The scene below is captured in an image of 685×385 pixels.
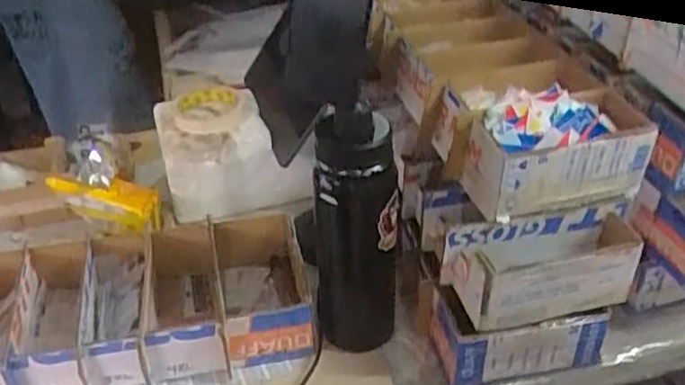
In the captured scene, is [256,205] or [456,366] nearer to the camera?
[456,366]

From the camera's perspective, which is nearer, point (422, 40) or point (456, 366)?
point (456, 366)

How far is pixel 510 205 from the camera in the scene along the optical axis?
0.61 m

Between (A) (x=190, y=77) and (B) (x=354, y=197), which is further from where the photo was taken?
(A) (x=190, y=77)

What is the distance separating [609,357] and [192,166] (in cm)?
54.4

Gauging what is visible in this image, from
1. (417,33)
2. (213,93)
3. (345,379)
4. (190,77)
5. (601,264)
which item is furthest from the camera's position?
(190,77)

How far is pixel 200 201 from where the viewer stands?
94.1 cm

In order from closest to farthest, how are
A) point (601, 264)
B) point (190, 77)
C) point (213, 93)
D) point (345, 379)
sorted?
point (601, 264) → point (345, 379) → point (213, 93) → point (190, 77)

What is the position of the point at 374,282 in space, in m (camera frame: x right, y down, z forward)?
(0.036, 0.100, 0.756)

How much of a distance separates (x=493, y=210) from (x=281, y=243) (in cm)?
27.6

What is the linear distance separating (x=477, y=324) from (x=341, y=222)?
0.538 ft

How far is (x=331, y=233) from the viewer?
701mm

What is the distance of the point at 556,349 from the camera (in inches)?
25.96

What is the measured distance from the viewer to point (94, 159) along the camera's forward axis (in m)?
0.90

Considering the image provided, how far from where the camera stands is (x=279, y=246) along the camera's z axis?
79.6cm

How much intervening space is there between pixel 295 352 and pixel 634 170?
14.78 inches

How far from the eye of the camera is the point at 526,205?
619 mm

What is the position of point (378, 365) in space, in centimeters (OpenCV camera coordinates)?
(3.7, 18.1, 70.6)

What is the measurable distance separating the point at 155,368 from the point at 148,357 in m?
0.02

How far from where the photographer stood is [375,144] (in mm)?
569

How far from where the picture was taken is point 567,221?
646 millimetres

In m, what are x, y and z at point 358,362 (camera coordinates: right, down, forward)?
(0.017, 0.179, 0.710)

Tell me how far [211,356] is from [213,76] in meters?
0.77
